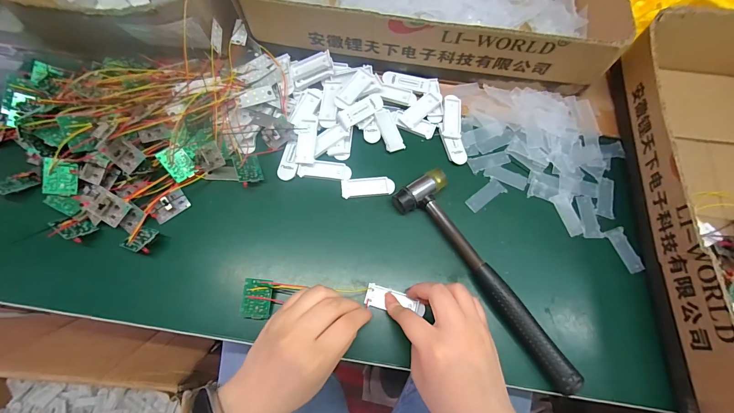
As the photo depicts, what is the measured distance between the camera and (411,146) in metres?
0.369

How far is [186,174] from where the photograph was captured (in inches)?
13.31

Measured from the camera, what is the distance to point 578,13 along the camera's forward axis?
1.328 ft

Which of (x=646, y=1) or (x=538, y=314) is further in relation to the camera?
(x=646, y=1)

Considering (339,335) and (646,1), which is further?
(646,1)

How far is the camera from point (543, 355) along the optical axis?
0.932ft

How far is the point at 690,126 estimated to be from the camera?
0.455m

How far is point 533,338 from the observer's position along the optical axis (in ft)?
0.943

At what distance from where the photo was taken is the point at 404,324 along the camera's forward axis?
270mm

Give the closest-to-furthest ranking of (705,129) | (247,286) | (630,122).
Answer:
(247,286) → (630,122) → (705,129)

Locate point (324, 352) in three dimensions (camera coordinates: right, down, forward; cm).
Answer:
(-3.2, 10.9, 23.8)

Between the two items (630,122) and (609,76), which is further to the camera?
(609,76)

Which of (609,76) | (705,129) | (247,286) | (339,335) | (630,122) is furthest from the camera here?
(705,129)

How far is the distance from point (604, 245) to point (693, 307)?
0.085 metres

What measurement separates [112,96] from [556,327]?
497 mm

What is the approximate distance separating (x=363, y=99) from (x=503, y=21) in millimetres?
201

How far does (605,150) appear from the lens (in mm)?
378

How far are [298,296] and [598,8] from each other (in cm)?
46.9

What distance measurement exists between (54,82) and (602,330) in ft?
2.037

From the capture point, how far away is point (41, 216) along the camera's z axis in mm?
336

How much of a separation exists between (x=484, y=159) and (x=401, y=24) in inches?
6.67

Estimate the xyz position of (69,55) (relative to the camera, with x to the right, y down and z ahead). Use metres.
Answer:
(-0.368, -0.187, 0.393)

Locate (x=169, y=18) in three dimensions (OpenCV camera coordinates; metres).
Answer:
(-0.203, -0.193, 0.326)
